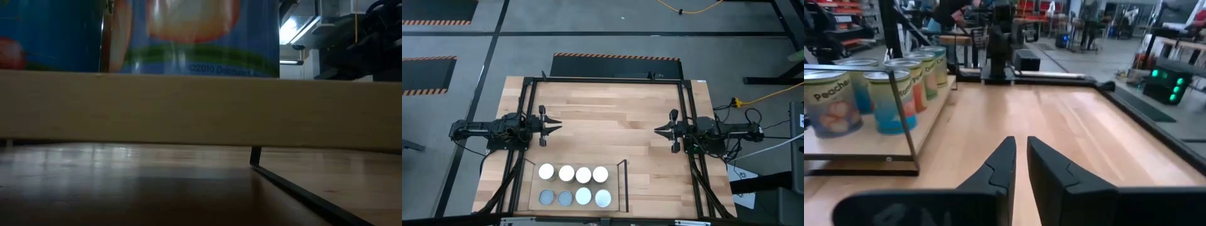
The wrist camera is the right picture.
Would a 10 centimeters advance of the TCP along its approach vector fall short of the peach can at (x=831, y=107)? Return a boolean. true
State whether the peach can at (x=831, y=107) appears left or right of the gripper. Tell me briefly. That's left.
